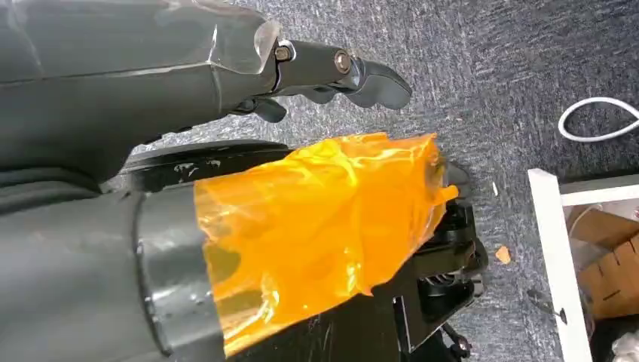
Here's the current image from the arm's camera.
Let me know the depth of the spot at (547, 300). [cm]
50.3 cm
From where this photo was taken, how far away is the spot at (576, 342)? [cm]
40.4 cm
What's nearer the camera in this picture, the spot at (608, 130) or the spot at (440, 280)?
the spot at (440, 280)
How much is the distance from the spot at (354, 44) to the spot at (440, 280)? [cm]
51.2 cm
